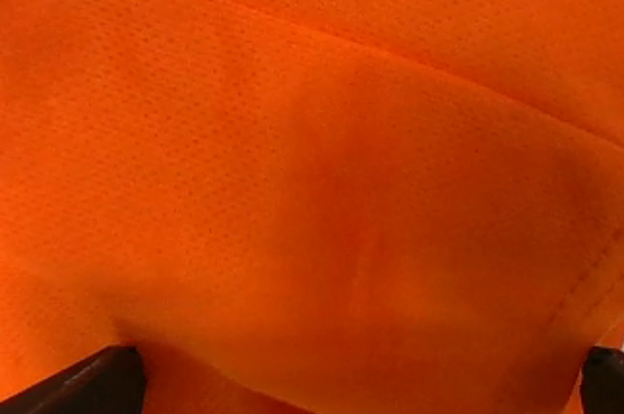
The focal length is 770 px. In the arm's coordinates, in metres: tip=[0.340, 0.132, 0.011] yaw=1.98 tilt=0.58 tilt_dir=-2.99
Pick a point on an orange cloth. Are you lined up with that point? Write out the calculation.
Orange cloth: pixel (328, 101)
Spot straight below the gripper: (357, 364)
Error right in the image ≈ -0.005 m
Error up in the image ≈ 0.050 m
Image right, in the arm's axes = (cos(yaw), sin(yaw)) = (cos(1.98), sin(1.98)) = (-0.398, 0.917)
Image up, in the arm's axes = (-sin(yaw), cos(yaw)) = (-0.917, -0.398)
Move = error right × image right + error up × image up = -0.005 × (-0.398, 0.917) + 0.050 × (-0.917, -0.398) = (-0.044, -0.024) m
Target = tip + move = (0.340, 0.132) + (-0.044, -0.024) = (0.296, 0.108) m
Distance to move = √((-0.044)² + (-0.024)²) = 0.050 m
Lined up (within 0.02 m)? 0.050 ≥ 0.02, so no
